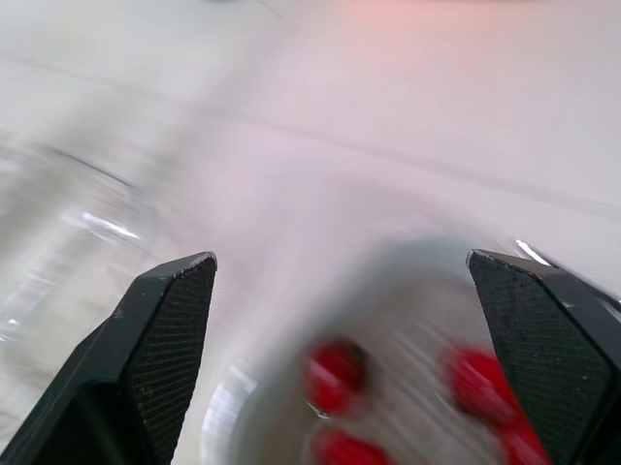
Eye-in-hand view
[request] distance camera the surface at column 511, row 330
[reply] It's roughly 8.2 centimeters from the lens.
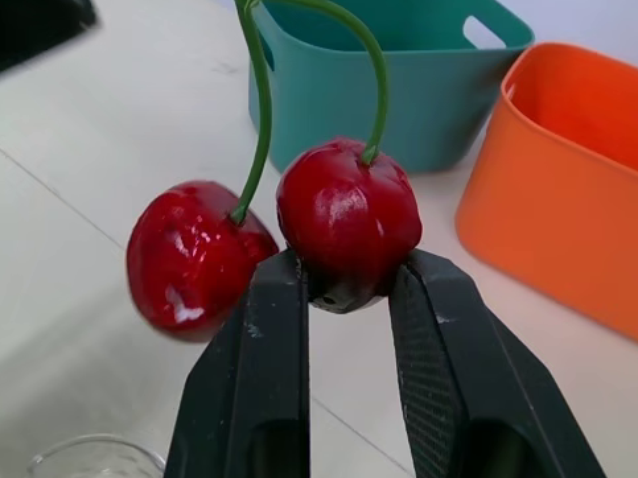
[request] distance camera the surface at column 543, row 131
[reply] It's roughly 36.1 centimeters from the lens.
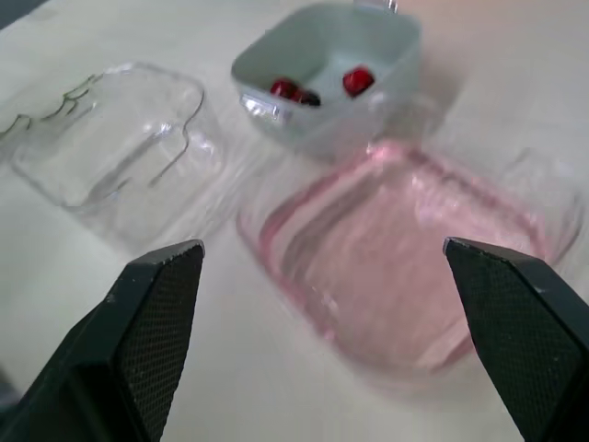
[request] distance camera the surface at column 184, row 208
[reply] It's roughly 33.0 centimeters from the lens.
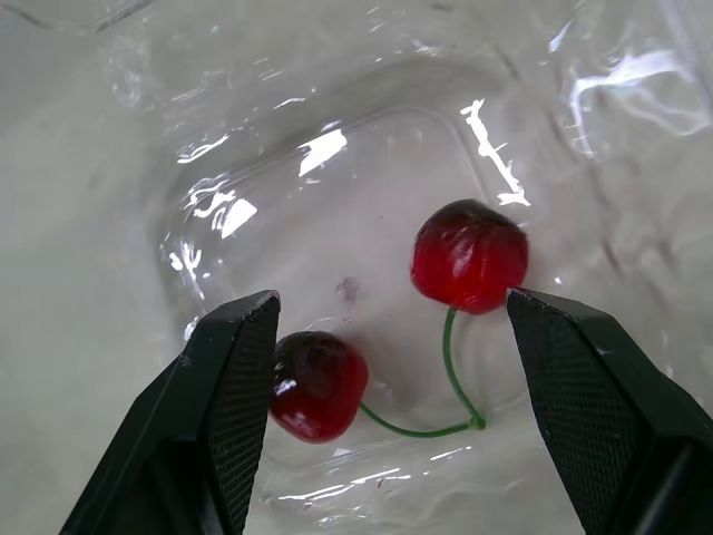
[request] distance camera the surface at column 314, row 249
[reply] It's roughly 15.5 centimeters from the lens.
